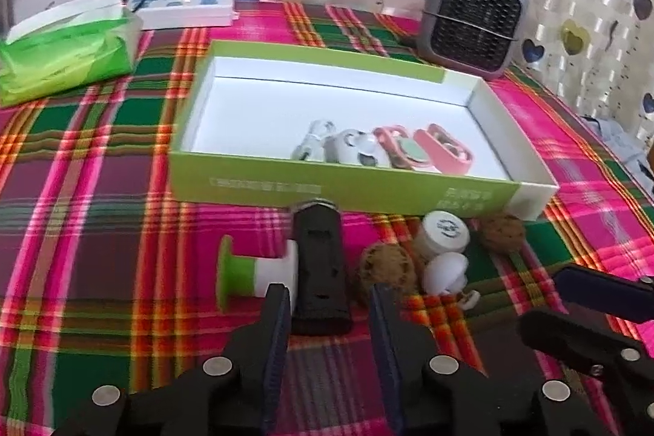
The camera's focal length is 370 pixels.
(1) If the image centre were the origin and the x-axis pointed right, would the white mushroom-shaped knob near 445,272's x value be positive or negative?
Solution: positive
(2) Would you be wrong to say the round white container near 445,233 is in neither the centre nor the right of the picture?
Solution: yes
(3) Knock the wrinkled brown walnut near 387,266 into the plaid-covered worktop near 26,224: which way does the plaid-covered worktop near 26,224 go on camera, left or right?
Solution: left
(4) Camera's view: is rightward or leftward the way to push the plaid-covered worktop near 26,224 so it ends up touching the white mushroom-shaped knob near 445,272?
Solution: rightward
